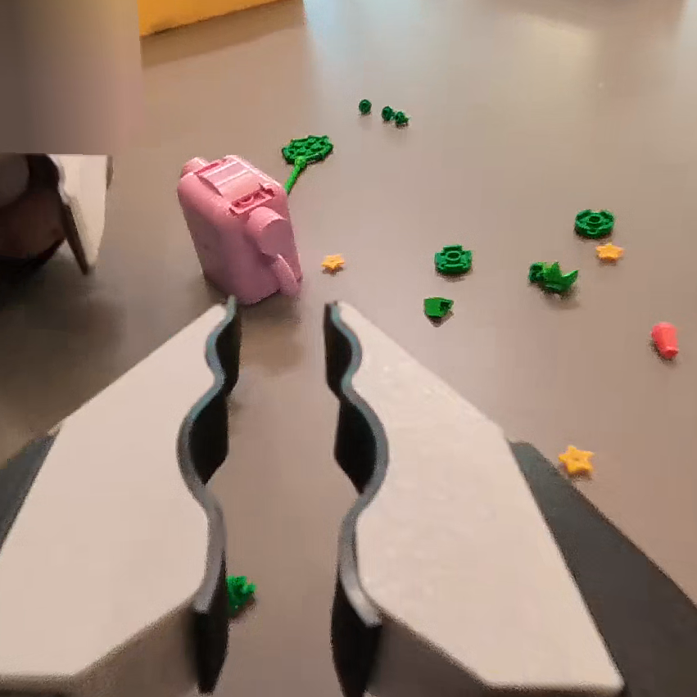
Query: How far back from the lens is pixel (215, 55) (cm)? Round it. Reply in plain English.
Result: Pixel (215, 55) lies at roughly 52 cm from the camera.
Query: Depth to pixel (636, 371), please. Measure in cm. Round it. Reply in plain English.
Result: The camera is separated from pixel (636, 371) by 24 cm.
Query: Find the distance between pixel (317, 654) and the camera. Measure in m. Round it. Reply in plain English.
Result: Pixel (317, 654) has a depth from the camera of 0.18 m.
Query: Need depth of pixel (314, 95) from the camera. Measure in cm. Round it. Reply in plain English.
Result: Along the camera's viewing axis, pixel (314, 95) is 44 cm out.
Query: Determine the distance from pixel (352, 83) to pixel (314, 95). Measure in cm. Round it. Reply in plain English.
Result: The actual distance between pixel (352, 83) and pixel (314, 95) is close to 3 cm.
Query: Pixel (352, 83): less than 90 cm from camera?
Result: yes
